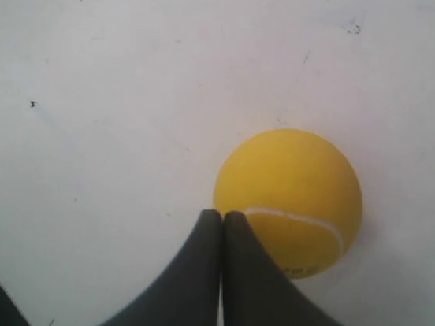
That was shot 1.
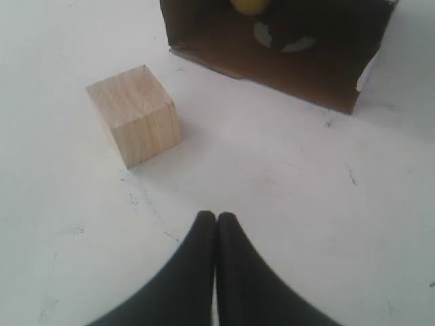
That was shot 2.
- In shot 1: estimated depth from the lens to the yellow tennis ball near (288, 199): 13cm
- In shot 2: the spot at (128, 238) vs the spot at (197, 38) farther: The spot at (197, 38)
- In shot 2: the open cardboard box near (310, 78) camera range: 40cm
